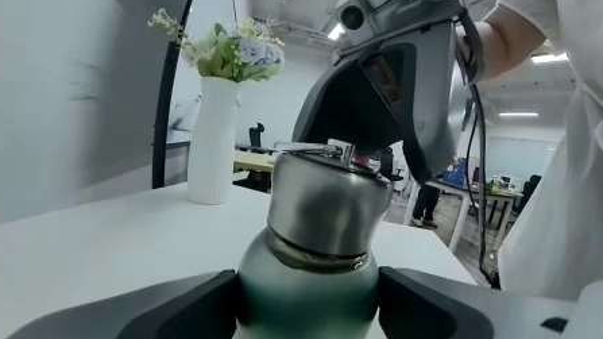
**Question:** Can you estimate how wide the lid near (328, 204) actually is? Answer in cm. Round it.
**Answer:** 5 centimetres

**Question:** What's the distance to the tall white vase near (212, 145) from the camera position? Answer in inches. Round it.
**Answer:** 14 inches

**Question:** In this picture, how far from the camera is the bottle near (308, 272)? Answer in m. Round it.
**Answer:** 0.08 metres

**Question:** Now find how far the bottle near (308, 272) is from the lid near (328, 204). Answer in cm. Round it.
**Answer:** 3 centimetres

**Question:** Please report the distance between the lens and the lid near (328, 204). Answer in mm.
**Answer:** 81 millimetres

